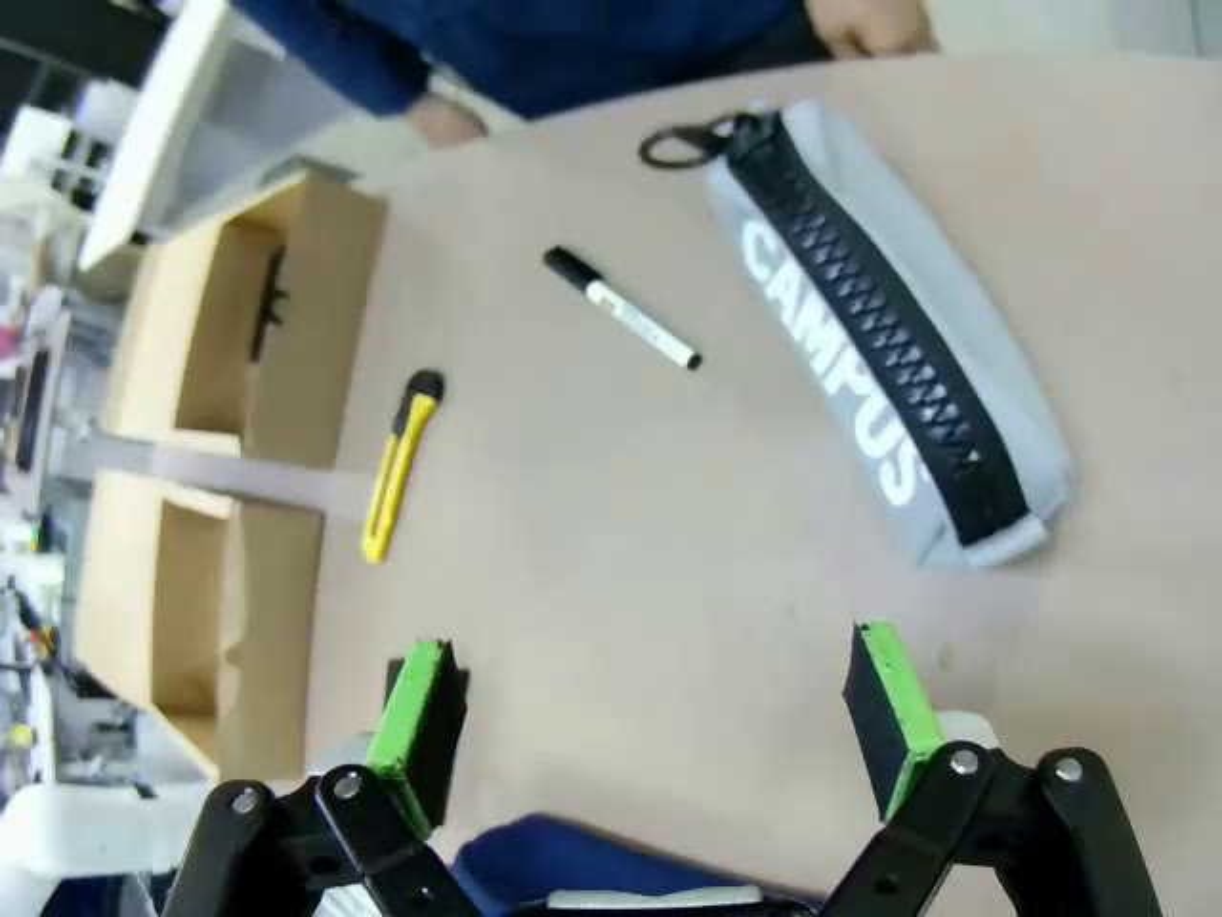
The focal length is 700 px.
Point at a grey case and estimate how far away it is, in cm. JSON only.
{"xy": [888, 344], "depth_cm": 22.6}
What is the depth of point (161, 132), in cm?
155.5
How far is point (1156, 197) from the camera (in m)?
0.235
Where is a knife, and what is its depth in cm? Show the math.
Position in the image: (400, 465)
Opposite edges: (366, 556), (431, 370)
Size in the image = √((431 - 366)² + (556 - 370)²) = 197 px
Actual size ≈ 14.7 cm
Depth = focal length × actual size / size in the image = 700 × 14.7 / 197 = 52.2 cm
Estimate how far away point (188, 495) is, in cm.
54.5
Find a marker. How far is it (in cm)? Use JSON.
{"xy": [623, 308], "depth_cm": 39.6}
